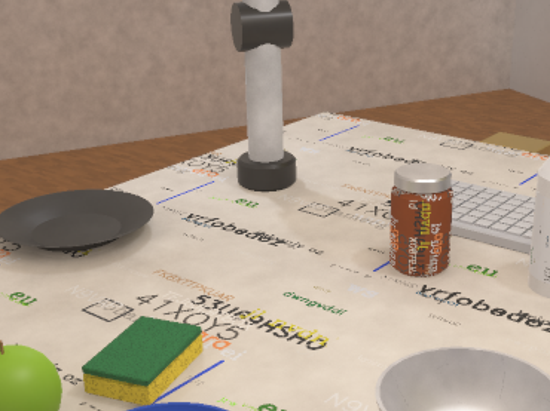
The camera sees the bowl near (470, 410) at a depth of 26.3 inches.
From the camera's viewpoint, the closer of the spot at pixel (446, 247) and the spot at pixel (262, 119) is the spot at pixel (446, 247).
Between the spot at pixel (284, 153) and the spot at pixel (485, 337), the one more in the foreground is the spot at pixel (485, 337).
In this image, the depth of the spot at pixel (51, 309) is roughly 33.9 inches.
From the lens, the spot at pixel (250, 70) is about 43.7 inches away.
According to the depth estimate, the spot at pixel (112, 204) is 42.8 inches from the camera.
